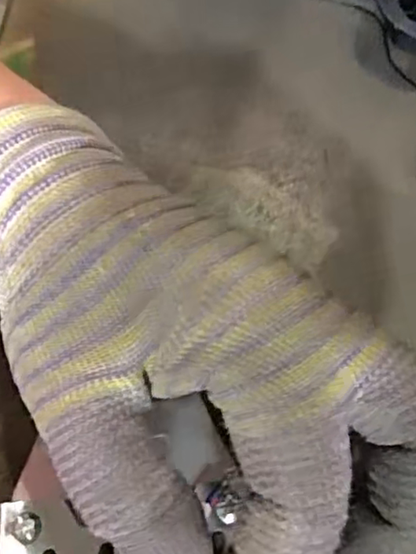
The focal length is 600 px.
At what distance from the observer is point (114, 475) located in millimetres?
137

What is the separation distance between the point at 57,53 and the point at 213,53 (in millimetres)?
70

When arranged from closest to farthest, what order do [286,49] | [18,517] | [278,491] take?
[278,491], [18,517], [286,49]

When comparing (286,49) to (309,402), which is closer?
(309,402)

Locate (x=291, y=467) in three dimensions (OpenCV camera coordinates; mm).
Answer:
(17, 39, 128)

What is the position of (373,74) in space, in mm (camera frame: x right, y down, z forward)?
(75, -92, 266)

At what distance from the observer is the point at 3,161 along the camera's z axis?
16.9 cm

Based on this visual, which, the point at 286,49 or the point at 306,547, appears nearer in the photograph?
the point at 306,547

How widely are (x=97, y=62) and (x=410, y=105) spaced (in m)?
0.14

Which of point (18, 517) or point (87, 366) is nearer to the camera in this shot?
point (87, 366)

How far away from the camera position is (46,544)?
0.575 ft

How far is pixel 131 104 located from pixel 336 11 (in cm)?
10.9

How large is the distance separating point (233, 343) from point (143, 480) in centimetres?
3.8

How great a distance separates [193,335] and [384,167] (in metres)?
0.15

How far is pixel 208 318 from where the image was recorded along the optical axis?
133 millimetres

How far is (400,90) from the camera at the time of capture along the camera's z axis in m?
0.26

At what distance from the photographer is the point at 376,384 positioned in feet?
0.48

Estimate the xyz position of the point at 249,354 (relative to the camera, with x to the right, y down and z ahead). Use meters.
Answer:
(0.009, 0.017, 0.131)

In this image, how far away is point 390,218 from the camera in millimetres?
240

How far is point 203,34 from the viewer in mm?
268

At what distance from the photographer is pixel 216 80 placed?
0.860 feet

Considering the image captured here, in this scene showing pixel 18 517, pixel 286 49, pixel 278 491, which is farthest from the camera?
pixel 286 49
